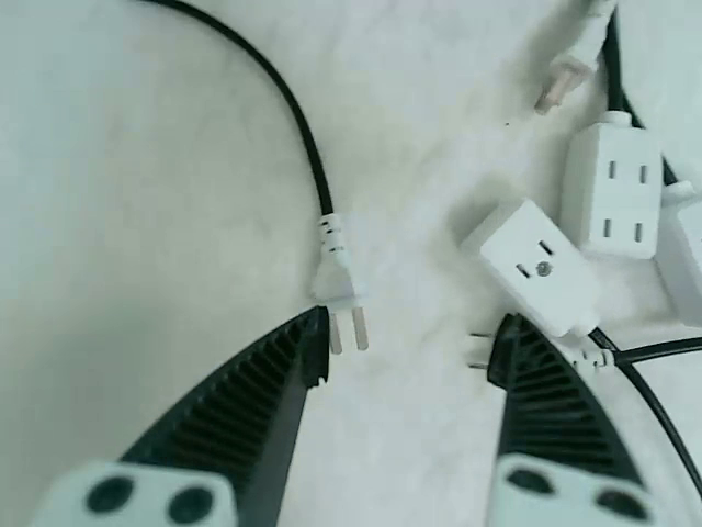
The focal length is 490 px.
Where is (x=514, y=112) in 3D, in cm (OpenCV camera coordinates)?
(6.1, -6.0, 19.8)

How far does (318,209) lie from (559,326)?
0.100 meters

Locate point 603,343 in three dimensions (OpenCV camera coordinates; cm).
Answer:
(9.2, 3.0, 18.9)

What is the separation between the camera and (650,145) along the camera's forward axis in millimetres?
182

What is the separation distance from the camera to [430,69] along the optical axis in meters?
0.196

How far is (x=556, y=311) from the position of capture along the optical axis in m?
0.180

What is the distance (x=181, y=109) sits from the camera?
192mm

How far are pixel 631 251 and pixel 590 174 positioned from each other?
0.032 m

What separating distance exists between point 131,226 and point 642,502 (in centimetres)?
18.2

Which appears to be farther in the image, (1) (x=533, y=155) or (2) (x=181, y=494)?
(1) (x=533, y=155)

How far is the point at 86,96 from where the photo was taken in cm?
19.0

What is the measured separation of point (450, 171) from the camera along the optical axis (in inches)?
7.74

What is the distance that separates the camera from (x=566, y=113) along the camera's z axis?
0.199 m

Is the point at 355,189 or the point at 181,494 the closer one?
the point at 181,494

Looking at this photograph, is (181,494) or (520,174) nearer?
(181,494)

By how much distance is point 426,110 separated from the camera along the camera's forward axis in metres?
0.196

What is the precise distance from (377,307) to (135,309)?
0.305 ft
